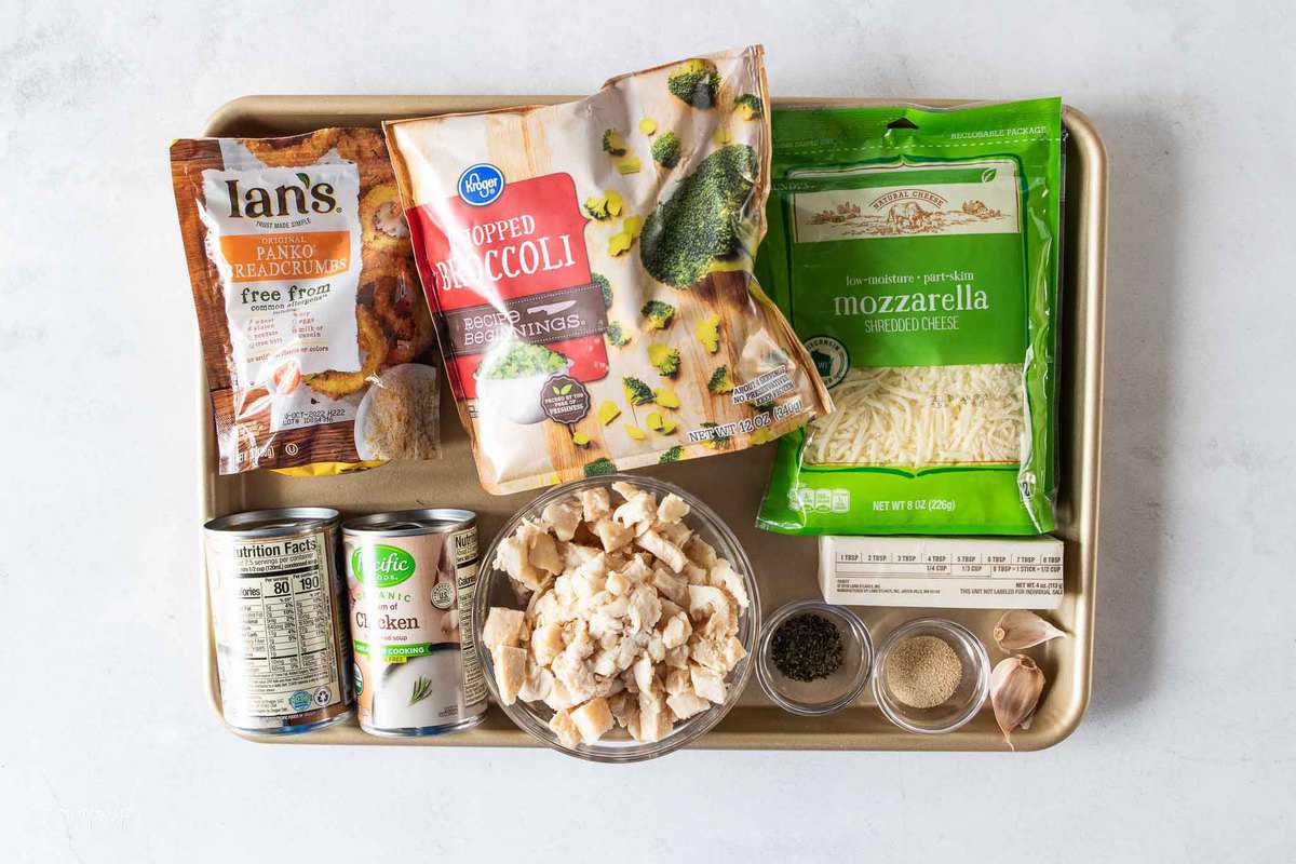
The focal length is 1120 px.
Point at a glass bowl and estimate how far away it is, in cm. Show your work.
Pixel: (618, 739)
Edges: (488, 687), (751, 565)
Apparent size = sqrt((751 - 488)**2 + (687 - 565)**2) = 290 px
True size ~ 13.5 cm
Depth = focal length * true size / apparent size = 1120 * 13.5 / 290 = 52.1 cm
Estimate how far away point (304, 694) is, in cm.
52.8
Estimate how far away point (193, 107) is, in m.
0.585
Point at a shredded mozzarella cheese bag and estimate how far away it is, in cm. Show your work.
Pixel: (920, 318)
Edges: (920, 111), (920, 531)
Apparent size = 531 - 111 = 420 px
True size ~ 20.2 cm
Depth = focal length * true size / apparent size = 1120 * 20.2 / 420 = 53.9 cm
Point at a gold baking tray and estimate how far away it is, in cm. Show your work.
Pixel: (720, 472)
Edges: (202, 381), (1096, 537)
Apparent size = sqrt((1096 - 202)**2 + (537 - 381)**2) = 908 px
True size ~ 46.0 cm
Depth = focal length * true size / apparent size = 1120 * 46.0 / 908 = 56.7 cm
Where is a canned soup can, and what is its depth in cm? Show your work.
Pixel: (415, 621)
Edges: (407, 512), (420, 732)
Apparent size = sqrt((420 - 407)**2 + (732 - 512)**2) = 220 px
True size ~ 10.4 cm
Depth = focal length * true size / apparent size = 1120 * 10.4 / 220 = 52.9 cm
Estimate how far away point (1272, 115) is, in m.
0.584
